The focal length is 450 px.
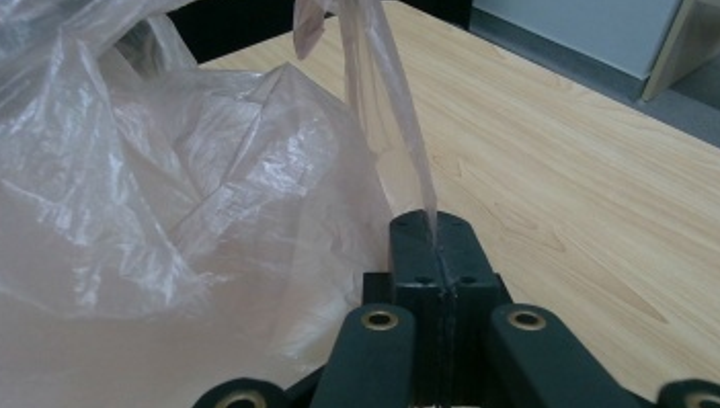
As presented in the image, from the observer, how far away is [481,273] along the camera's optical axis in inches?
3.28

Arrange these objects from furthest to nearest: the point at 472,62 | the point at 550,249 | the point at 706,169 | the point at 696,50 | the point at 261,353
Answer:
the point at 696,50 → the point at 472,62 → the point at 706,169 → the point at 550,249 → the point at 261,353

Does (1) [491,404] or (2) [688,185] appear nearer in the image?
(1) [491,404]

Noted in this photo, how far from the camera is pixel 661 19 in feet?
4.12

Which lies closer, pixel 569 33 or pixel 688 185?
pixel 688 185

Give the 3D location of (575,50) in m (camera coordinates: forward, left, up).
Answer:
(1.508, -0.744, 0.531)

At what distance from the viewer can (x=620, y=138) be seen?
14.60 inches

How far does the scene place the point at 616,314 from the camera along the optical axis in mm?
257

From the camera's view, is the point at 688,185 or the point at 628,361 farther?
the point at 688,185

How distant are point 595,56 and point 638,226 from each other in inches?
54.99

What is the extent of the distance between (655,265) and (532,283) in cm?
8.5

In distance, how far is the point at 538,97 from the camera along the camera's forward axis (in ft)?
1.38

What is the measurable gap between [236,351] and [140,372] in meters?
0.05

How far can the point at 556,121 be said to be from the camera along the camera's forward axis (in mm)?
393

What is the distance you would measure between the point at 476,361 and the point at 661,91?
1700 millimetres

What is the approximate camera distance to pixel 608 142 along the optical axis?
369mm

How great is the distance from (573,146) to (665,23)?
4.015 feet

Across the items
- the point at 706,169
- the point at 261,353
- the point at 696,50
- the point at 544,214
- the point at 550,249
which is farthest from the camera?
the point at 696,50

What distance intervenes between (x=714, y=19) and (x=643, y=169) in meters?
1.46

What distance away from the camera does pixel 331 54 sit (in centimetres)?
50.5

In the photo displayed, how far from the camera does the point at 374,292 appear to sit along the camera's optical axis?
0.09 meters

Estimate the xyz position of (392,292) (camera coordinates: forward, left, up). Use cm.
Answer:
(8.4, -0.6, -1.7)

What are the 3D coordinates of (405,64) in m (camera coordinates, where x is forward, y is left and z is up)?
(0.478, -0.049, 0.148)
